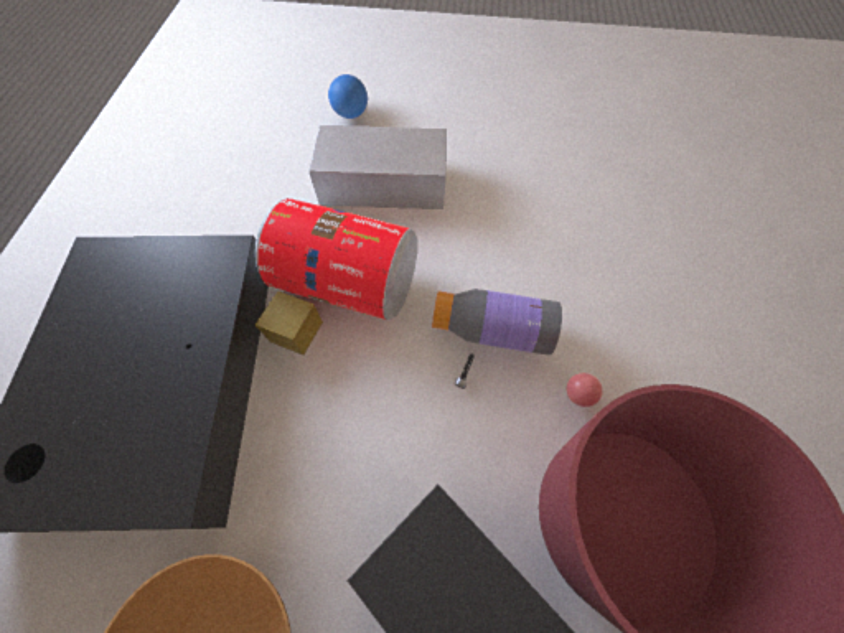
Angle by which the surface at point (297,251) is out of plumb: 55 degrees
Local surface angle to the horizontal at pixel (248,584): 55 degrees
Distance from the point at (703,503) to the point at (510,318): 0.181 meters
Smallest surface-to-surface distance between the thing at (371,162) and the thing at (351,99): 0.052 meters
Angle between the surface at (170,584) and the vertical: 25 degrees
